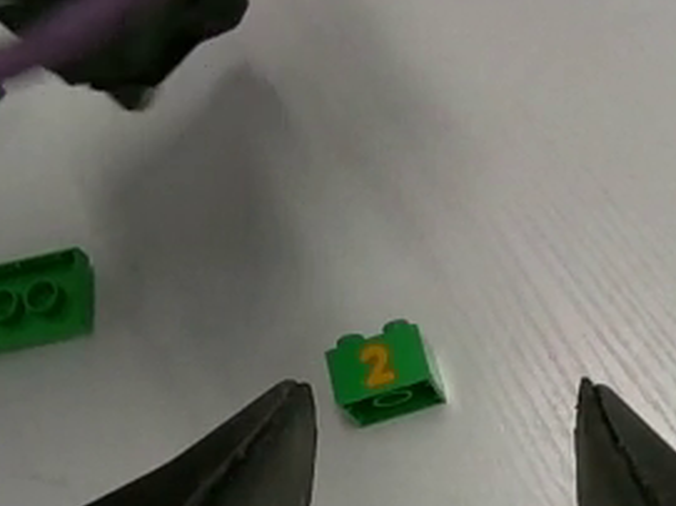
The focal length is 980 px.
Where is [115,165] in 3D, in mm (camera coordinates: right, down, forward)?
(-87, -34, 409)

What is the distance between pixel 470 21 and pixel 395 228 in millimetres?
94

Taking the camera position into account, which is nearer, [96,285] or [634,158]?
[634,158]

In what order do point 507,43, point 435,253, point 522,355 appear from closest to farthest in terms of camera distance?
point 522,355, point 435,253, point 507,43

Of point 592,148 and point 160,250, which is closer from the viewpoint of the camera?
point 592,148

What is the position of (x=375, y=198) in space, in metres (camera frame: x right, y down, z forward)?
(0.015, -0.021, 0.373)

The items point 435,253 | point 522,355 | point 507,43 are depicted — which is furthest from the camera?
point 507,43

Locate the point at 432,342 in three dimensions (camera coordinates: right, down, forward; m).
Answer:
(0.034, 0.032, 0.344)

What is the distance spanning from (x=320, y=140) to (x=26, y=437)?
0.154m

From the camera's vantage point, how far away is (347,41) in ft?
1.329

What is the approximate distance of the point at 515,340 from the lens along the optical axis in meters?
0.336

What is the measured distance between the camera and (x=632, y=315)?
1.076 ft

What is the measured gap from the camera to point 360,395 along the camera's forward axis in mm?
311

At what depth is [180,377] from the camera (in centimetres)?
36.4

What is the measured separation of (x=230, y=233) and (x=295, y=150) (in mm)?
41

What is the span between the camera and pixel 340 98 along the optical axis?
39.5cm

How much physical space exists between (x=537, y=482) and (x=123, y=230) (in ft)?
0.617

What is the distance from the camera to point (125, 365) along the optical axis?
0.372 meters

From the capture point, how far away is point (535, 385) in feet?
1.075

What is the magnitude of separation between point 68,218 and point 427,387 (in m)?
0.167

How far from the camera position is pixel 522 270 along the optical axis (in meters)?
0.345

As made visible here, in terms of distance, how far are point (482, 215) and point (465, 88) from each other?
0.183ft

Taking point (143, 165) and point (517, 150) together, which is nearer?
point (517, 150)
